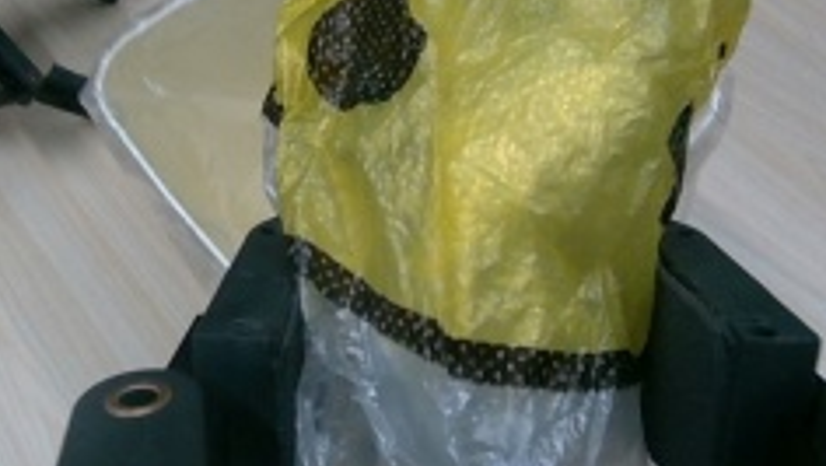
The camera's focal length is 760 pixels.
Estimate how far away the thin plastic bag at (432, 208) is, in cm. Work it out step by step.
Actual size ~ 4.3 cm
Edge pixels: (267, 182), (654, 243)
Size in the image = sqrt((654 - 267)**2 + (243 - 182)**2) = 392 px
Depth = focal length * actual size / size in the image = 760 * 4.3 / 392 = 8.3 cm
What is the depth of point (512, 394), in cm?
7.7
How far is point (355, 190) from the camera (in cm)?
8.3
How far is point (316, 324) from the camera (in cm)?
8.3
